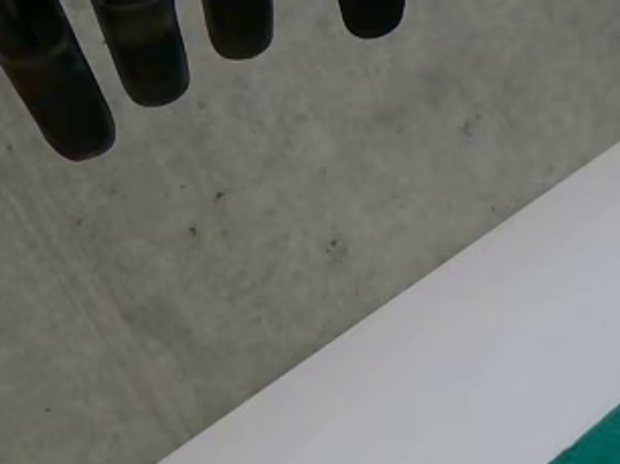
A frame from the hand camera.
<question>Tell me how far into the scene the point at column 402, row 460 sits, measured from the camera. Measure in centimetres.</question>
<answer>43.1</answer>
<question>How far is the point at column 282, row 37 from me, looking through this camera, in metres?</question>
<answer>0.756</answer>
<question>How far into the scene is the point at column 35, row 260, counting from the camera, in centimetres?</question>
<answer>64.9</answer>
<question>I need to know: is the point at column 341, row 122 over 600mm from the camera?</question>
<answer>Yes.</answer>
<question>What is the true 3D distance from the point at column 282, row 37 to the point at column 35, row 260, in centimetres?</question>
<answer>29.5</answer>
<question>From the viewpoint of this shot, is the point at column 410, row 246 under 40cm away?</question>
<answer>No.</answer>
